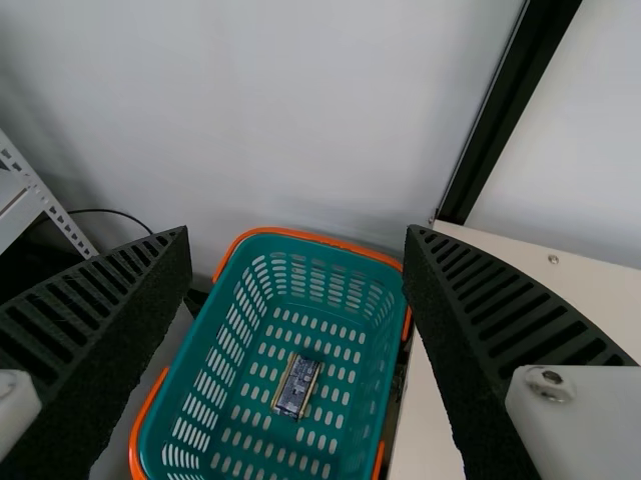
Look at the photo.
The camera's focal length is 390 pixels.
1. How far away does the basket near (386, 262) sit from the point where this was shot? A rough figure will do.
61 centimetres
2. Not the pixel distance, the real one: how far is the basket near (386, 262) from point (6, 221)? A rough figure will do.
64 centimetres
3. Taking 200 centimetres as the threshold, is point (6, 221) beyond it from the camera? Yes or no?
no
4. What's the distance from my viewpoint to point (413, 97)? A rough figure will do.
51 centimetres
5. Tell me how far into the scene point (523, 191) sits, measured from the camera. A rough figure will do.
58 centimetres
